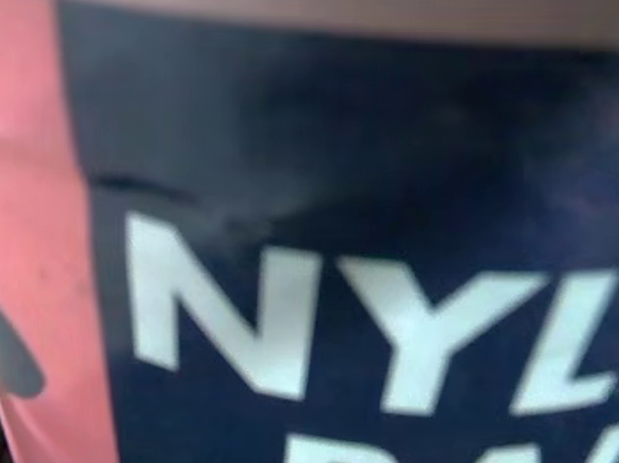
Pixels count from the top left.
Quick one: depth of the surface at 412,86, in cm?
3.6cm from the camera.
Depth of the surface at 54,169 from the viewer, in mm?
Roughly 41mm from the viewpoint.
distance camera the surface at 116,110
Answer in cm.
Approximately 3.8cm.
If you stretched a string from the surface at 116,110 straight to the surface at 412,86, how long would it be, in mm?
They're about 16mm apart.
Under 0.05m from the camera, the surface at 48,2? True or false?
True
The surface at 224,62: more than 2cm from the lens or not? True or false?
True
